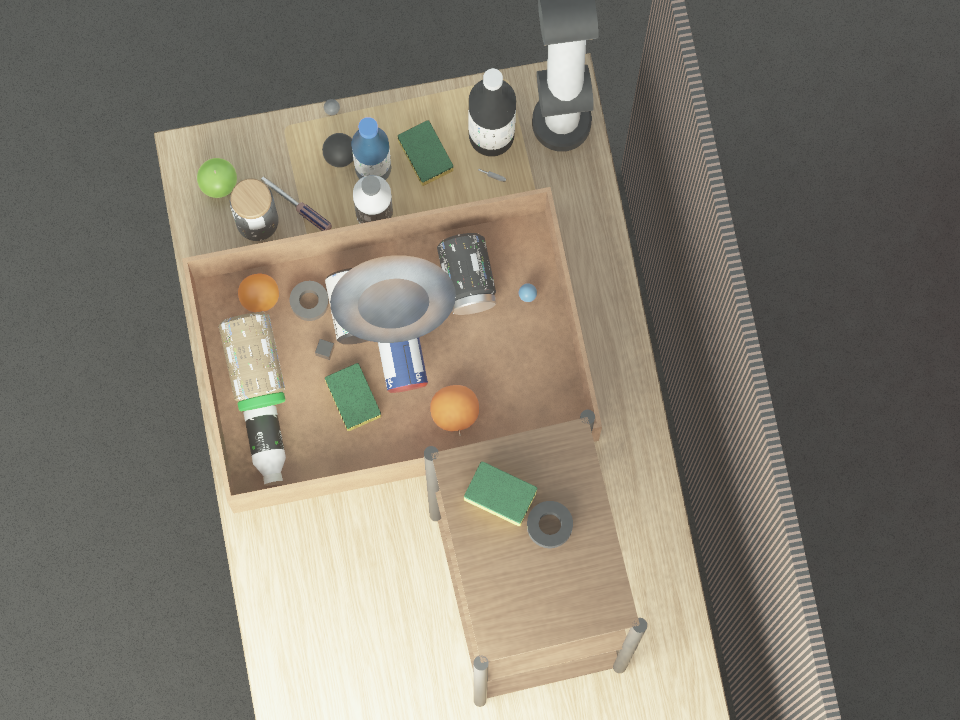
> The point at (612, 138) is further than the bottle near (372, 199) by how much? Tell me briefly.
Estimated 0.99 m.
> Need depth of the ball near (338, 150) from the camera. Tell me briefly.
About 4.56 m.
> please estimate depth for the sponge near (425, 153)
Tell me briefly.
4.59 m or so.
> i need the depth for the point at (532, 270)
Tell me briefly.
4.58 m from the camera.
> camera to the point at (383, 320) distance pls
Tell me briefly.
4.41 m, roughly.
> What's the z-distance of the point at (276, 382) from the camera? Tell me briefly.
Roughly 4.41 m.
